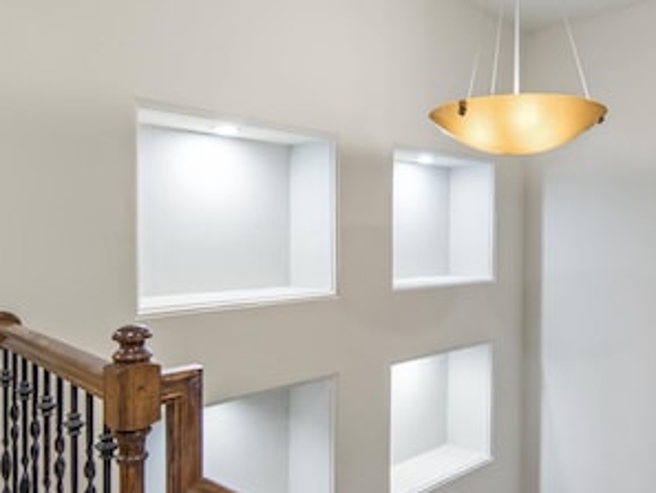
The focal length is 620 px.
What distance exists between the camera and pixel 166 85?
7.55 feet

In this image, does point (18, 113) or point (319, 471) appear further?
point (319, 471)

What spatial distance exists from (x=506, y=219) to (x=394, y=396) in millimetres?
1406

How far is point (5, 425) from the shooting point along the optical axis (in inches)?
64.1

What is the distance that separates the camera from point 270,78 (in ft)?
8.91

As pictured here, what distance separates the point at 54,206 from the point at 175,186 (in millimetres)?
896

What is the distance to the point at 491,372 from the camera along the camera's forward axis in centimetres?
411

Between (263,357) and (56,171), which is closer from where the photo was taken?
(56,171)

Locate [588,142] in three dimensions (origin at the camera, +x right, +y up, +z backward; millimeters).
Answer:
(1635, 655, -4110)

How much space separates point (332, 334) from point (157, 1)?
165 centimetres

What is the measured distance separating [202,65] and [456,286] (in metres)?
2.09

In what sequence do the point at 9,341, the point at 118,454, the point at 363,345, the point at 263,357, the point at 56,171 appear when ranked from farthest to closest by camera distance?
1. the point at 363,345
2. the point at 263,357
3. the point at 56,171
4. the point at 9,341
5. the point at 118,454

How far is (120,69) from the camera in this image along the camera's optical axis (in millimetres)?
2151

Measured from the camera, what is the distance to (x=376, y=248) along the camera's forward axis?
3.26 m

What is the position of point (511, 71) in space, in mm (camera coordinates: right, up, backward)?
(1210, 1169, -4311)

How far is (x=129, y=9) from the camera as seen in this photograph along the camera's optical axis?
2179 millimetres

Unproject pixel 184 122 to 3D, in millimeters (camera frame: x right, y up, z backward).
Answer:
(-608, 512, -2541)

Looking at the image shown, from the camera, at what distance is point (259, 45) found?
2668mm

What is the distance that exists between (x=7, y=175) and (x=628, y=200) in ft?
11.6

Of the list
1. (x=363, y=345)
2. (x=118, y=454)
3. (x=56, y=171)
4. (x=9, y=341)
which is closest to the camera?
(x=118, y=454)

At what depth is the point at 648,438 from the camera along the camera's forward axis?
3.90 m

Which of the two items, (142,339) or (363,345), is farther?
(363,345)

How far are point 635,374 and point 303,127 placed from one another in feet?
8.66
